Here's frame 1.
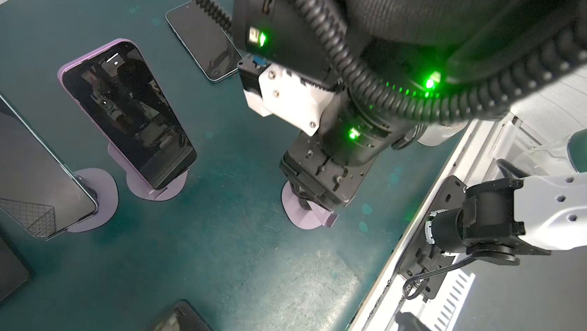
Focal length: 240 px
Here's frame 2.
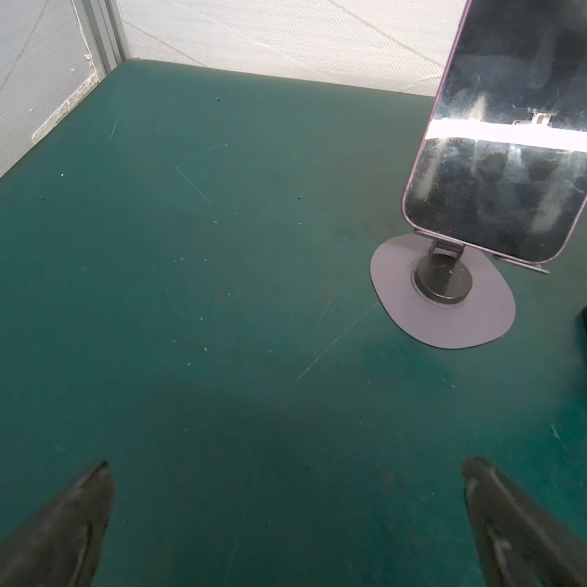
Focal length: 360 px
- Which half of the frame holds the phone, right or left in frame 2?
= right
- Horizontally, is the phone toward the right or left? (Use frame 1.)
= left
